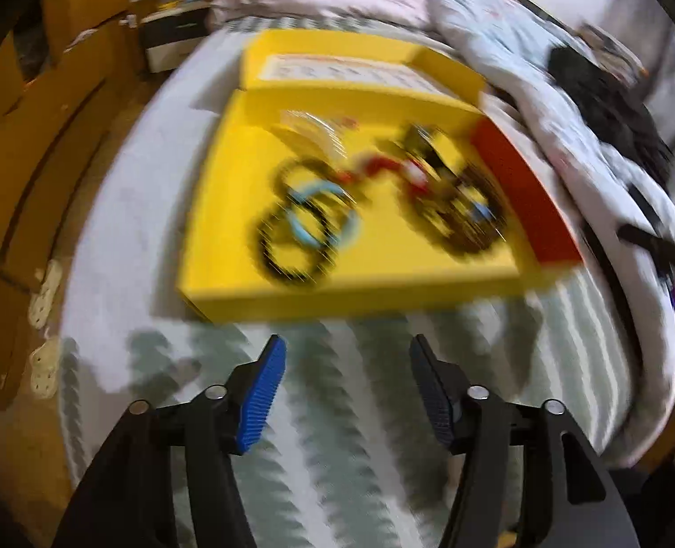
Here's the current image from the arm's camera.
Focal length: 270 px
yellow box position in the image:
(x=350, y=288)
